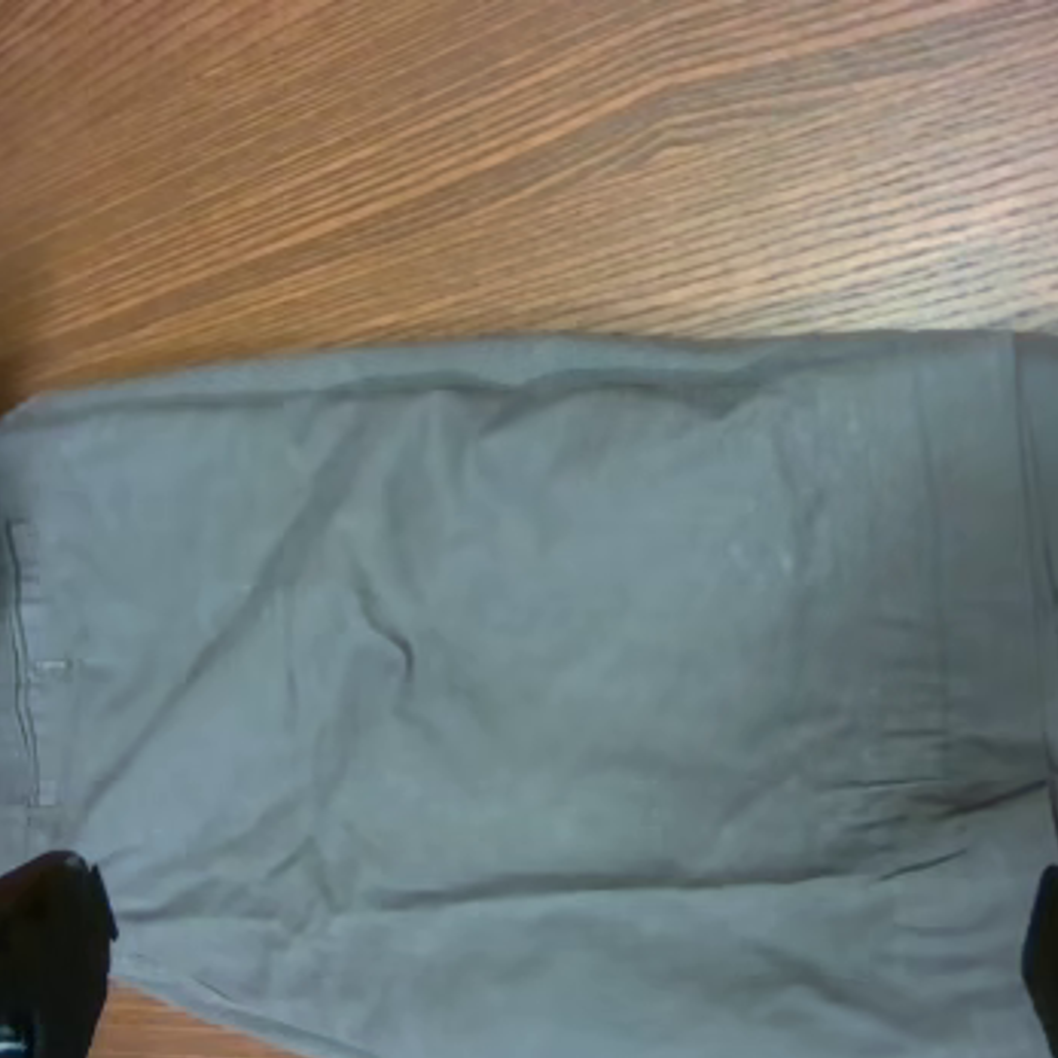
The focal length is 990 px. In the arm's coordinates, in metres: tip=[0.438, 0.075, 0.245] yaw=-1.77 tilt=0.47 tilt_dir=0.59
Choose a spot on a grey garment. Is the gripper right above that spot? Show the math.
Grey garment: pixel (532, 666)
Going straight down, the gripper lands at: (824, 577)
Offset right in the picture ≈ -0.101 m
Offset up in the picture ≈ -0.037 m
Picture right, in the arm's axes = (cos(yaw), sin(yaw)) = (cos(-1.77), sin(-1.77)) = (-0.198, -0.980)
Picture up, in the arm's axes = (-sin(yaw), cos(yaw)) = (0.980, -0.198)
Move = offset right * picture right + offset up * picture up = -0.101 * (-0.198, -0.980) + (-0.037) * (0.980, -0.198) = (-0.016, 0.106) m
Target = tip + move = (0.438, 0.075) + (-0.016, 0.106) = (0.422, 0.181) m
Length of the move = sqrt((-0.016)^2 + 0.106^2) = 0.107 m
Lined up (within 0.02 m)? 0.107 >= 0.02, so no
